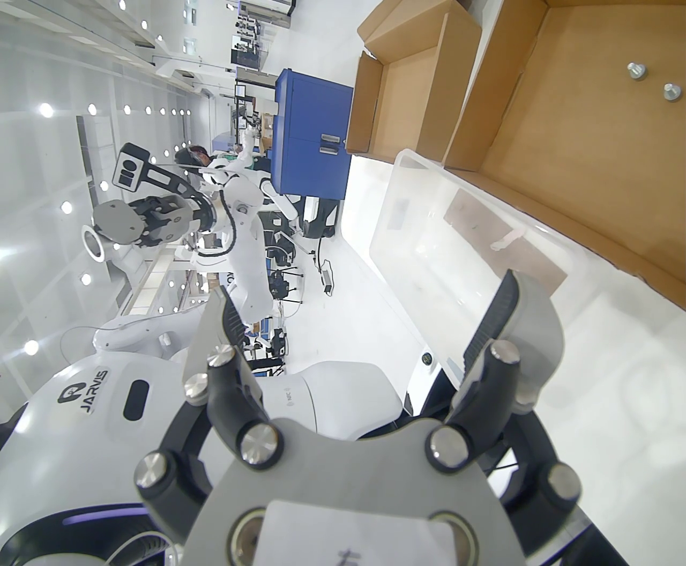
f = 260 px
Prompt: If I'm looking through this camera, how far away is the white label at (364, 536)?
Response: Depth: 0.044 m.

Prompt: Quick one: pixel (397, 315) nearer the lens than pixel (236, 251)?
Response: no

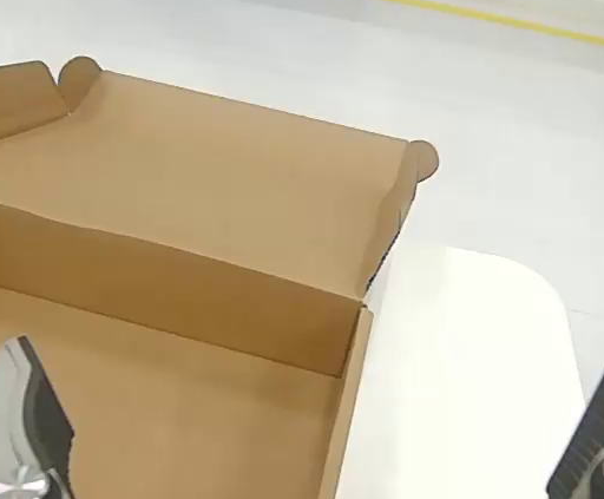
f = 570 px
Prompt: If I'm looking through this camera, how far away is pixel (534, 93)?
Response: Depth: 2.258 m.

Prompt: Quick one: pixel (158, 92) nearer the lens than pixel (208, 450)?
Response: no

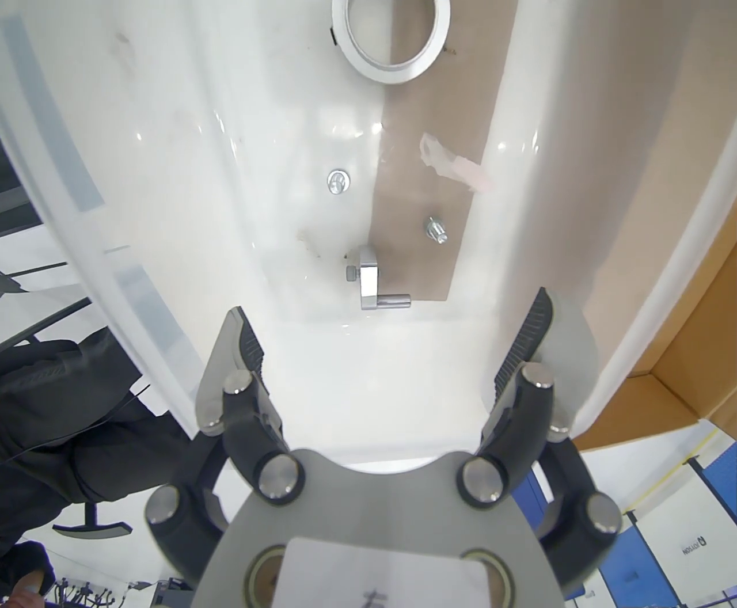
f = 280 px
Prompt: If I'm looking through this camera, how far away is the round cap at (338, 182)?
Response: Depth: 0.158 m.

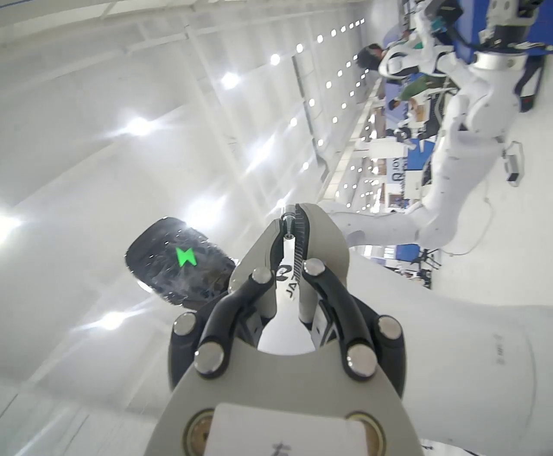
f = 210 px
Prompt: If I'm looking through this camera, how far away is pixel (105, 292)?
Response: Depth: 3.072 m.

